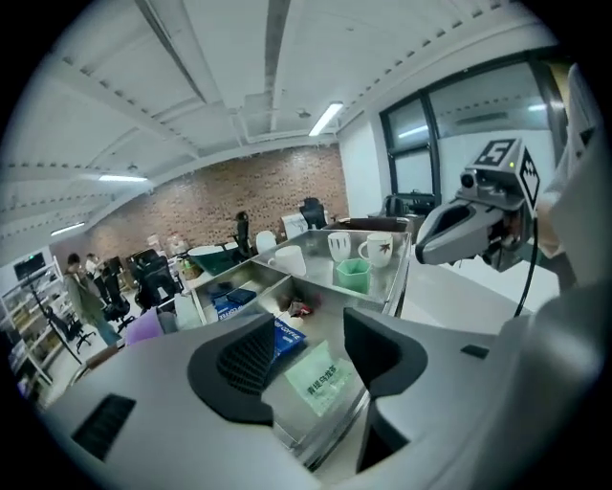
**How much farther away does pixel (229, 245) sit than the pale green packet seen at (317, 376)?**
217 cm

**How far does the camera sit from pixel (321, 153)?**
336 cm

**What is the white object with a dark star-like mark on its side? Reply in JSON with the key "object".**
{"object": "mug"}

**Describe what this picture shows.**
A wide-angle view from a robot gripper shows a divided metal tray holding packets and cups, with another robot gripper to the right and an office with chairs, people and a brick wall behind.

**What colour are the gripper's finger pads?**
The gripper's finger pads are black.

